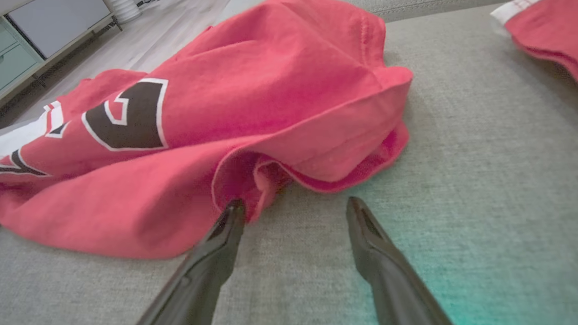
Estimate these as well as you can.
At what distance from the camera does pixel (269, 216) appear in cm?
11.6 cm
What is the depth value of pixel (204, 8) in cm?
219.2 cm
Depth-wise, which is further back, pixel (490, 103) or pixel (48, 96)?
pixel (48, 96)
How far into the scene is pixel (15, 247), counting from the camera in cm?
14.9 cm
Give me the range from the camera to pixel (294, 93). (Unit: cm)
13.0 cm
